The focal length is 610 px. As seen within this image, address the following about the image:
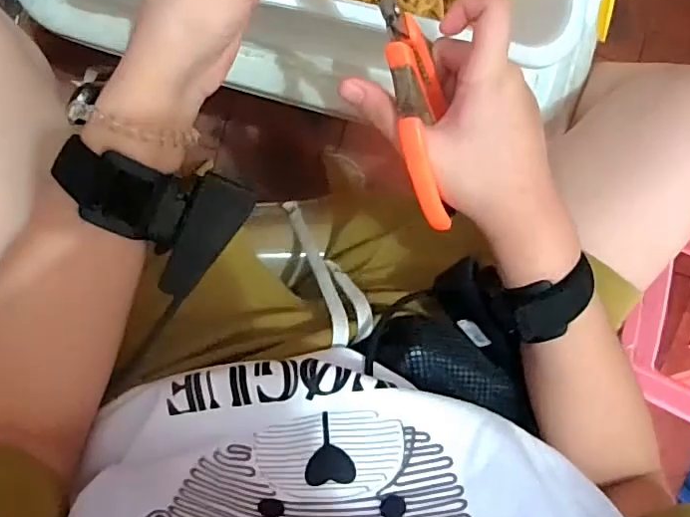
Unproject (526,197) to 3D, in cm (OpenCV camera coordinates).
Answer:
(9.7, -3.1, 31.6)

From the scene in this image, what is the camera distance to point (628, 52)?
0.91 metres

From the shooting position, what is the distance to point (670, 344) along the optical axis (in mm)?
1096

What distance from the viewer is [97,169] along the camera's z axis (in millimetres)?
263

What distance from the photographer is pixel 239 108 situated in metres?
0.79

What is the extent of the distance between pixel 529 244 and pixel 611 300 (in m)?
0.15

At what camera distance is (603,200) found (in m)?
0.40

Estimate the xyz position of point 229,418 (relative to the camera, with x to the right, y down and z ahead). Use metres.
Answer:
(-0.058, 0.085, 0.308)

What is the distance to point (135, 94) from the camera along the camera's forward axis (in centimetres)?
25.8

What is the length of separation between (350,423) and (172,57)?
0.641 ft

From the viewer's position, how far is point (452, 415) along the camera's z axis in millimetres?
299

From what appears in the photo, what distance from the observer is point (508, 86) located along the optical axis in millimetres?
303

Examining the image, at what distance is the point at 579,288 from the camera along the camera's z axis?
1.079 ft

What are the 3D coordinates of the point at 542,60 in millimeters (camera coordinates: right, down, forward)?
(144, -138, 407)
